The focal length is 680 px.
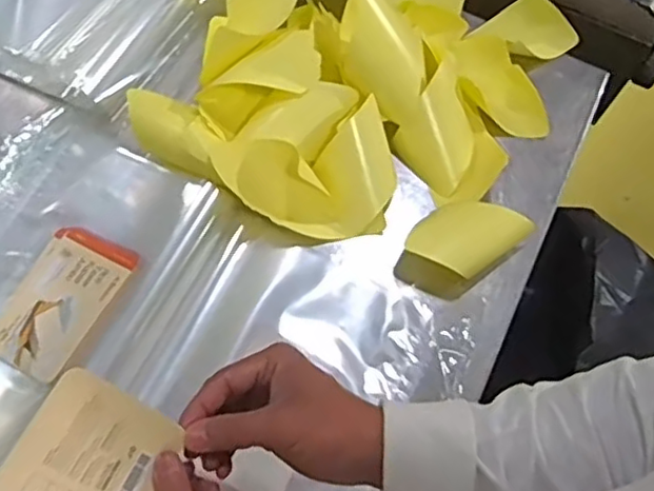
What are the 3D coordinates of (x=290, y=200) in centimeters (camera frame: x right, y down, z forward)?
(-3.6, -4.5, 66.3)

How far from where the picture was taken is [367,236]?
68.1 centimetres

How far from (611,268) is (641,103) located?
1.062 meters

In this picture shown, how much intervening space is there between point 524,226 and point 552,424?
267mm

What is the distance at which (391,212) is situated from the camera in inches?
26.97

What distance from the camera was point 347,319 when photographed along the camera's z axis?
0.649 meters

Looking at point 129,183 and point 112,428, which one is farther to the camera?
point 129,183

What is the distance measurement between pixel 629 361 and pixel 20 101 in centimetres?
63.2

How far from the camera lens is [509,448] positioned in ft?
1.368

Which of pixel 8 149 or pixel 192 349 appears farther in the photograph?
pixel 8 149

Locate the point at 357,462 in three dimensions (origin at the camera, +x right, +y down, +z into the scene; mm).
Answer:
(19, 132, 429)

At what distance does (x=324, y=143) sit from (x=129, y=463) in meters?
0.364

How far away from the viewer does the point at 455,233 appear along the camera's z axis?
64.0 cm

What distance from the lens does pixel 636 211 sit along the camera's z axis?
1.854 metres

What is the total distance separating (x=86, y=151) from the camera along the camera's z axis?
2.253 feet

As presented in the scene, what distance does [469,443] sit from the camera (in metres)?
0.420

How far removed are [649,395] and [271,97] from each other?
1.445 ft

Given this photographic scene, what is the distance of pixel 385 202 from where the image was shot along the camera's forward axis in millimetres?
684

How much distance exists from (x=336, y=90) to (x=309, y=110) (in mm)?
35

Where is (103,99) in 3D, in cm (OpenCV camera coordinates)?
(-23.5, -15.4, 70.2)

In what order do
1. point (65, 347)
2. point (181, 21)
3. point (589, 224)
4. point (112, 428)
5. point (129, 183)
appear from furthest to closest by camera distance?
point (589, 224), point (181, 21), point (129, 183), point (65, 347), point (112, 428)

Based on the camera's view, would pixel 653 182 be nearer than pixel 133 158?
No

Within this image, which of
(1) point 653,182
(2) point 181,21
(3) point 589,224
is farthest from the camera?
(1) point 653,182
